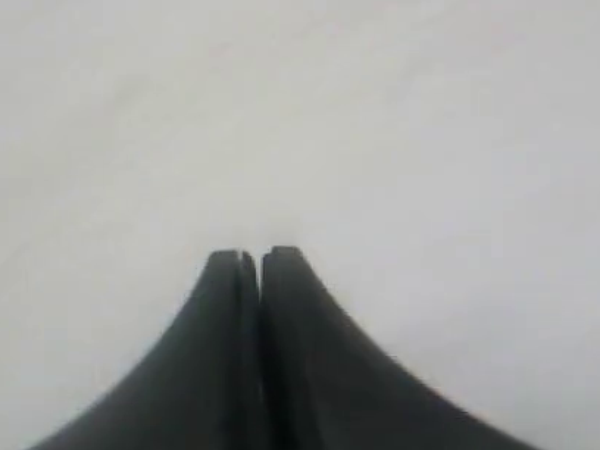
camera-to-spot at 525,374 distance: 22 cm
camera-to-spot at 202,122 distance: 28 cm
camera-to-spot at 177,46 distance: 29 cm
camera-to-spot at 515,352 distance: 22 cm
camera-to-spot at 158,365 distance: 8 cm
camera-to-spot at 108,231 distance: 27 cm
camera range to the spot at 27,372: 26 cm
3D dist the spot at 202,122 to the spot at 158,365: 21 cm
